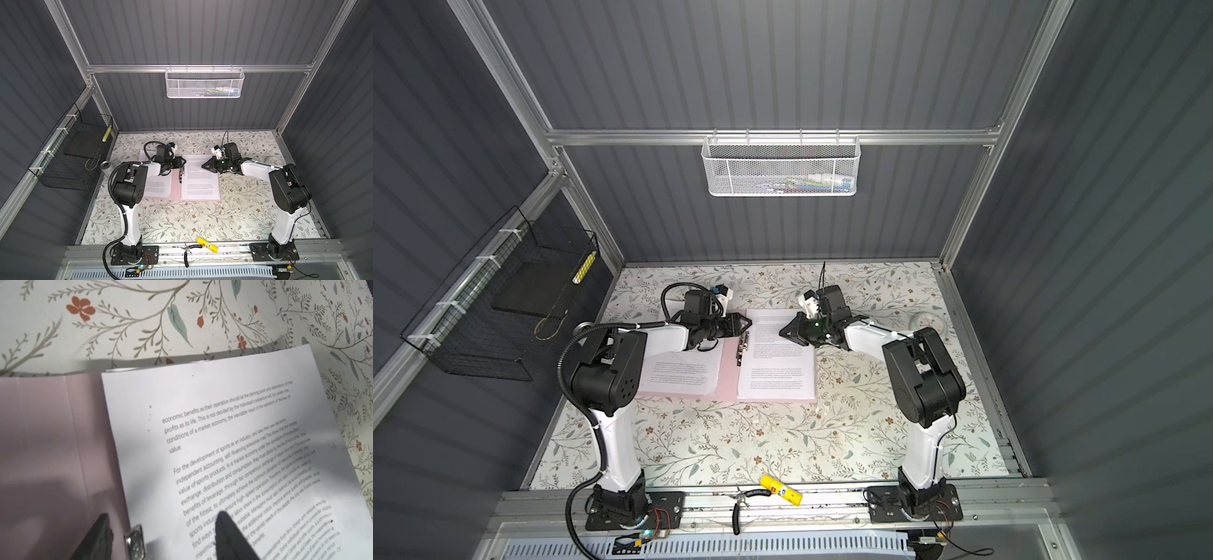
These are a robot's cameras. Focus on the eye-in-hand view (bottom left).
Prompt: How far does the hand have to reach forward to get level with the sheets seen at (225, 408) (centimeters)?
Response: 8.0 cm

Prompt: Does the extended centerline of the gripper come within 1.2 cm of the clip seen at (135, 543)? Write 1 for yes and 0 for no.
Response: 0

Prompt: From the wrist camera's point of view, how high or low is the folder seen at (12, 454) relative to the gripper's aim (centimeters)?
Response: up: 2.3 cm

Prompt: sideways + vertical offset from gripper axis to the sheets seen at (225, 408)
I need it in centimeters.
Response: right: 4.6 cm, up: 0.6 cm

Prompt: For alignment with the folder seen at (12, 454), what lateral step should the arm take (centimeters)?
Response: left: 6.2 cm

